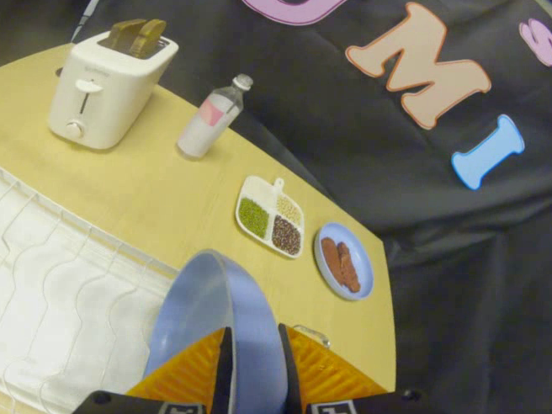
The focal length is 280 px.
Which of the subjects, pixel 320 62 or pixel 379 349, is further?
pixel 320 62

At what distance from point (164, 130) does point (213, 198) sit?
0.658 feet

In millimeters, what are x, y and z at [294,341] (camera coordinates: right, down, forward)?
(10, 74, 118)

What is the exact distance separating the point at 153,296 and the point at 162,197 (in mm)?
190

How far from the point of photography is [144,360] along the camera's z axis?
0.23 metres

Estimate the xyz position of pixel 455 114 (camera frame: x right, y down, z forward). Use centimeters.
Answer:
(52.9, -31.8, 64.0)

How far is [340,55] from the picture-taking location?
1.990 feet

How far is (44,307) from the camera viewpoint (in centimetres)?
18.8

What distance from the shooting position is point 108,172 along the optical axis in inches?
14.46

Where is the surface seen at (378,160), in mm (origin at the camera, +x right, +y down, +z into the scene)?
(315, -168, 800)

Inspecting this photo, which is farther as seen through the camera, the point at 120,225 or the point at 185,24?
the point at 185,24

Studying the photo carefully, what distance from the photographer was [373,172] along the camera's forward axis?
2.729ft

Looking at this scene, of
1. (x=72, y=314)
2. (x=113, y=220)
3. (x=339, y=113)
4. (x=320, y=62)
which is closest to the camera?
(x=72, y=314)

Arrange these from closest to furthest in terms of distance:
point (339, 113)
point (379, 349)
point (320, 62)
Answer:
point (379, 349)
point (320, 62)
point (339, 113)

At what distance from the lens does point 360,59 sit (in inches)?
23.69

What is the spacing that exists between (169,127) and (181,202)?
0.22 m

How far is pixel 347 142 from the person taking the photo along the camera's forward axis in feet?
2.58

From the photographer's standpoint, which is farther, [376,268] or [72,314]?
[376,268]

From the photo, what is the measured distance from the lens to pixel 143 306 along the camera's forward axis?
0.897 feet

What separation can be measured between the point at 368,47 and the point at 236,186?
1.765ft

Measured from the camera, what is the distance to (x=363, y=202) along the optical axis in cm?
90.4

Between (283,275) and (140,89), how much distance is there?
0.42 meters

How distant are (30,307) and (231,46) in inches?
30.62
